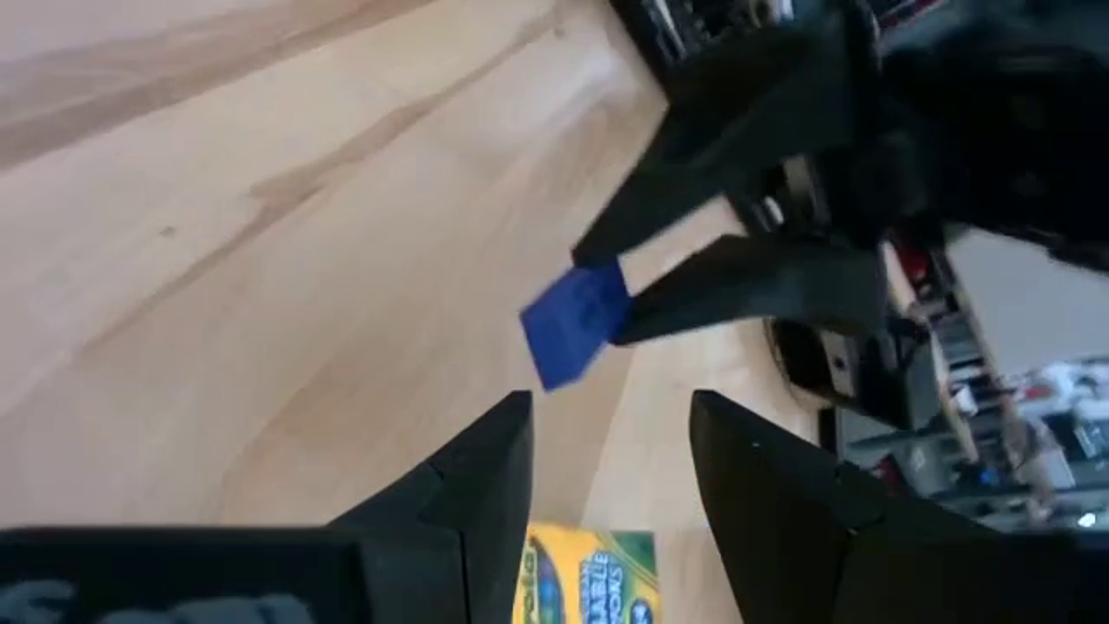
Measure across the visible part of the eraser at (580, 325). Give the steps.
Actual span ≈ 2.2 cm
Edge pixels: (563, 275), (592, 360)
Apparent span = sqrt((592 - 563)^2 + (360 - 275)^2) = 90 px
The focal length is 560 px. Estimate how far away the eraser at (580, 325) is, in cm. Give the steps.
Depth = focal length * actual span / apparent span = 560 * 2.2 / 90 = 13.7 cm
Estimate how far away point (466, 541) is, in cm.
5.8
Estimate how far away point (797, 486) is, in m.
0.068
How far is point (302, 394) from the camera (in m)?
0.187
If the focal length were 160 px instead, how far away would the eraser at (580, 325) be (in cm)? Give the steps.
Depth = focal length * actual span / apparent span = 160 * 2.2 / 90 = 3.9 cm
